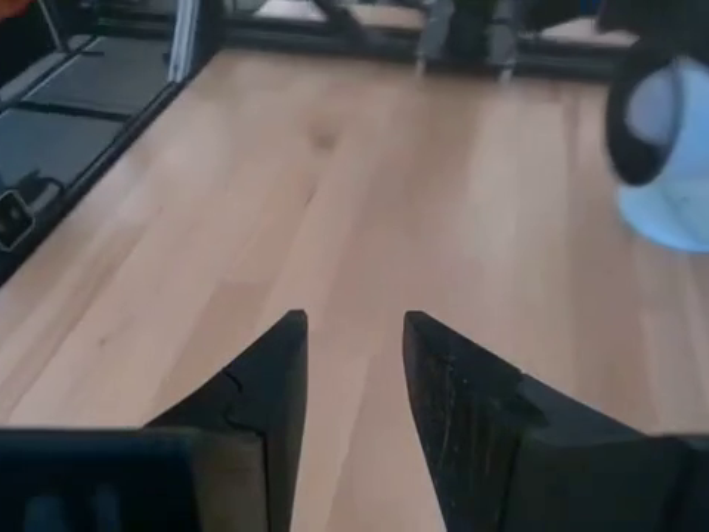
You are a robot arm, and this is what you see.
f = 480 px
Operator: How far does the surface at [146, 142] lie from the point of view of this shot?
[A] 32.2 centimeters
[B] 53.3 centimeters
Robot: [B]
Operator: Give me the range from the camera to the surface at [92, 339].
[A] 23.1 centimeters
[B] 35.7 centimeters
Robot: [B]
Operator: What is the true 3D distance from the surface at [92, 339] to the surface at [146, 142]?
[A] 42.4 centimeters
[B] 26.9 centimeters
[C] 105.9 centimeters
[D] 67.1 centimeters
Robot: [B]
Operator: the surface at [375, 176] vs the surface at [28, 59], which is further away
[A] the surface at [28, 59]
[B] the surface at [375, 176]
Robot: [A]
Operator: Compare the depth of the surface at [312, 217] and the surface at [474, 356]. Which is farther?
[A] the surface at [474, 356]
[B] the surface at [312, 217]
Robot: [B]
